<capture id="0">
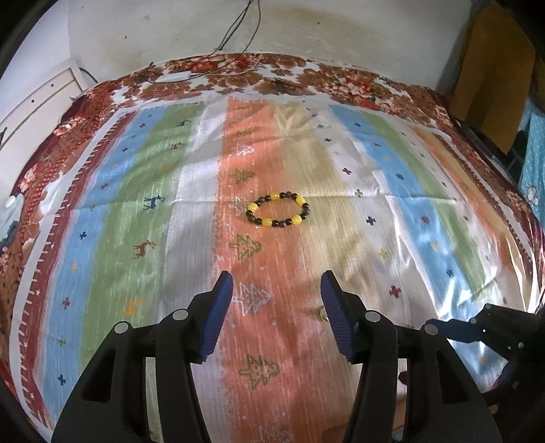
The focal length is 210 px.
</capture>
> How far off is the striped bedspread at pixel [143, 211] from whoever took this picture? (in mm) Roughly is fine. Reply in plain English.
The camera sees the striped bedspread at pixel [143, 211] at a depth of 272 mm.
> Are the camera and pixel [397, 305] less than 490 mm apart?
Yep
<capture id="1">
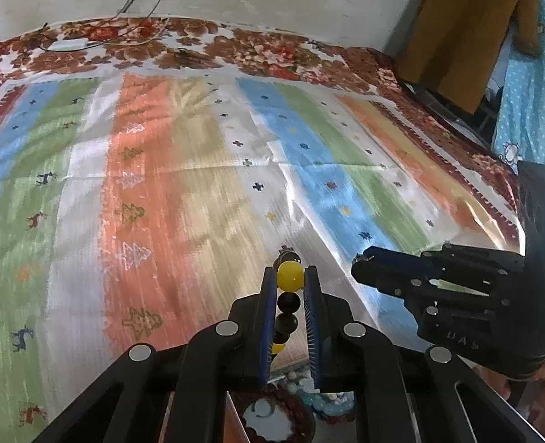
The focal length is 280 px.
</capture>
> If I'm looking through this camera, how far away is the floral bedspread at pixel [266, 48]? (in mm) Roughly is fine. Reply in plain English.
The floral bedspread at pixel [266, 48] appears at a camera distance of 904 mm.
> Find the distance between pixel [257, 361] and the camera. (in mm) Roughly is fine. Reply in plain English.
Pixel [257, 361] has a depth from the camera of 69 mm.
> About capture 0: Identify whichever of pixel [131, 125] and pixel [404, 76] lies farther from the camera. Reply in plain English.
Seen from the camera, of pixel [131, 125] and pixel [404, 76] the further one is pixel [404, 76].
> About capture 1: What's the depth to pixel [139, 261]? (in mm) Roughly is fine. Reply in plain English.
The camera sees pixel [139, 261] at a depth of 294 mm.
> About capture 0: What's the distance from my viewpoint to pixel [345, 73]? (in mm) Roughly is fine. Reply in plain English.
Along the camera's viewing axis, pixel [345, 73] is 734 mm out.
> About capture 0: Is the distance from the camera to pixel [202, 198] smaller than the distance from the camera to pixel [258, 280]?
Nope
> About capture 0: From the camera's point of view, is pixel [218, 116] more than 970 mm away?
Nope
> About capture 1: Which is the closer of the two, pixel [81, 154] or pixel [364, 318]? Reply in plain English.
In the comparison between pixel [81, 154] and pixel [364, 318], the closer to the camera is pixel [364, 318].
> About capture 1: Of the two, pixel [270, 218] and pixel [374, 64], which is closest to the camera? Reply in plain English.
Between pixel [270, 218] and pixel [374, 64], the one closer to the camera is pixel [270, 218].
